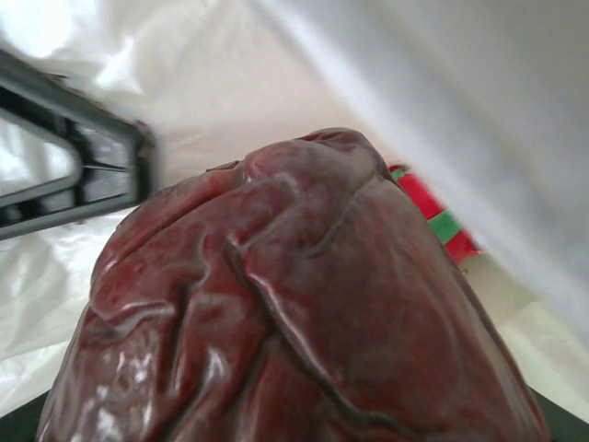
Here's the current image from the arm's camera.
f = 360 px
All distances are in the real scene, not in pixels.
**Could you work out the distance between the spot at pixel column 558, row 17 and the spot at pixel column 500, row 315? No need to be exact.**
24 centimetres.

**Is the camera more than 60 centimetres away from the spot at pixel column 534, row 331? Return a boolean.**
False

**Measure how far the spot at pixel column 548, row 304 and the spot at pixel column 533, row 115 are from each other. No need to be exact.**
15 centimetres.

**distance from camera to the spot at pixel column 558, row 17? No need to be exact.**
29 centimetres.

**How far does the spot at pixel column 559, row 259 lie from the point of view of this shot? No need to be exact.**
28 centimetres.

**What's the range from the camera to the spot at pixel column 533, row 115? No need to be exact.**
29 centimetres.

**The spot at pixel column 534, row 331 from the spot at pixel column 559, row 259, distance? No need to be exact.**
6 centimetres.

